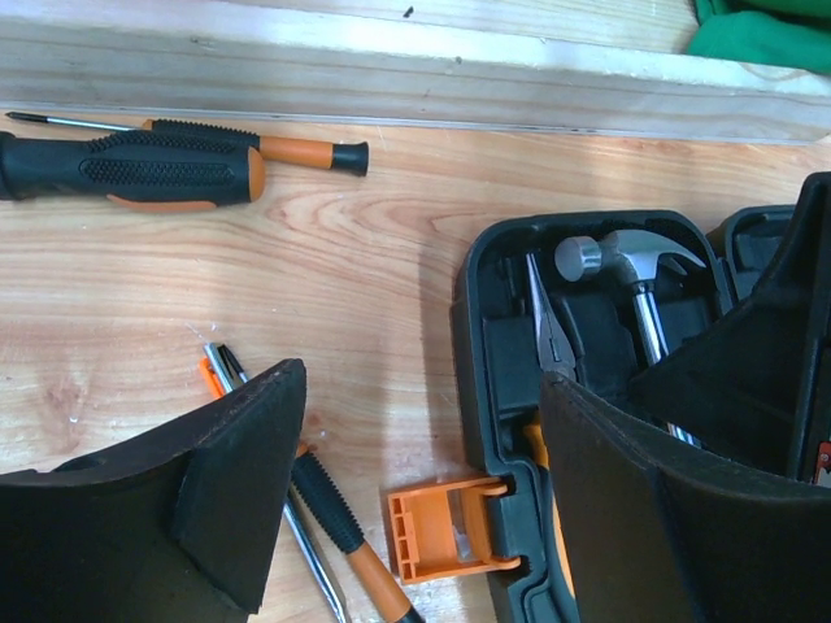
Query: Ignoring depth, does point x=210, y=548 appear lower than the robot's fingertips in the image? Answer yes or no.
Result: Yes
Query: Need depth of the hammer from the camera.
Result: About 23.1 cm
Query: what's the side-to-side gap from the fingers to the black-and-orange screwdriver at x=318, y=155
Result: 4.9 cm to the left
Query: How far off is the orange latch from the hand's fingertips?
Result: About 9.1 cm
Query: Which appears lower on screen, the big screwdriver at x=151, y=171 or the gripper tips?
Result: The gripper tips
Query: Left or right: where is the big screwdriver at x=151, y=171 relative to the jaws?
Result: Left
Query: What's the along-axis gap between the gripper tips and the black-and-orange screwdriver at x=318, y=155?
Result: About 11.8 cm
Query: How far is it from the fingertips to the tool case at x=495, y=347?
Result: About 7.1 cm
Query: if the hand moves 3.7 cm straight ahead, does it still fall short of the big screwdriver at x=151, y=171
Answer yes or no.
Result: Yes
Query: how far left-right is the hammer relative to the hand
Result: 9.3 cm to the right
